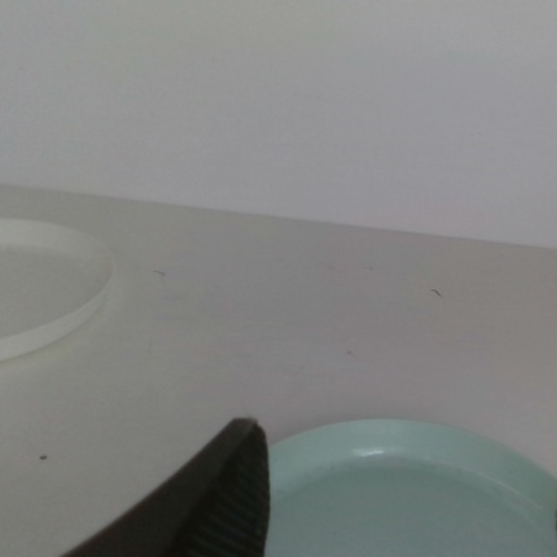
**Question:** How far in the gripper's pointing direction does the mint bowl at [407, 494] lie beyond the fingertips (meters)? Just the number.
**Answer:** 0.183

